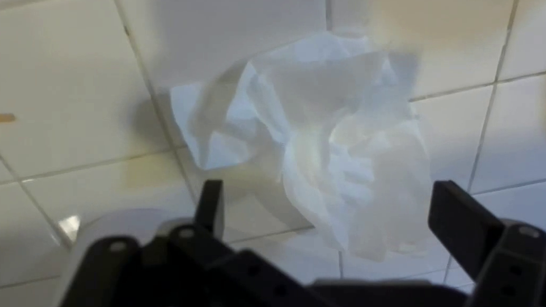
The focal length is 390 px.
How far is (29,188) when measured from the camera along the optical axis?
0.27 m

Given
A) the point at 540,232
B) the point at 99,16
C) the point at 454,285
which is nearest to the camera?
the point at 540,232

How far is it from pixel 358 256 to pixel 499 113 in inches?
5.69

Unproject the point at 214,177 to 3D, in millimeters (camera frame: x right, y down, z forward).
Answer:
(-44, 18, 289)

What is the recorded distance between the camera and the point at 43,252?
1.031 feet

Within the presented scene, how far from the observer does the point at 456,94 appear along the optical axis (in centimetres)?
26.9

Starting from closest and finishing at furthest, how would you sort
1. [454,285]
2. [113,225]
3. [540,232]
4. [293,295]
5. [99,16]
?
[293,295]
[540,232]
[99,16]
[113,225]
[454,285]

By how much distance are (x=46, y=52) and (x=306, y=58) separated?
0.15m

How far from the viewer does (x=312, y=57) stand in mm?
236

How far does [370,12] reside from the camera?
22.3 centimetres

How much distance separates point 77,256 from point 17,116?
10.9cm

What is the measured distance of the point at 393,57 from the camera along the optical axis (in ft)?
0.80

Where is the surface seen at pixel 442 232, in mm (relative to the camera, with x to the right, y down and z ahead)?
(66, 31, 154)

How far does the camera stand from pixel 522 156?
317mm

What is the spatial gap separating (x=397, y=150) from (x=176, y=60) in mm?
156

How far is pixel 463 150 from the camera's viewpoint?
0.30 metres

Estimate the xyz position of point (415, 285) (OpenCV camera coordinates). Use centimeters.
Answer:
(3.5, 3.3, 9.8)

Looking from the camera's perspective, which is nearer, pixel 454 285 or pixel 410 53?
pixel 410 53

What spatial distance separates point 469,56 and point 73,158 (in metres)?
0.27

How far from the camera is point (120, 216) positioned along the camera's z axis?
0.965 feet

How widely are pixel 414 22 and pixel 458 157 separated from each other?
4.98 inches

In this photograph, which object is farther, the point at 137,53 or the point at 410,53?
the point at 410,53
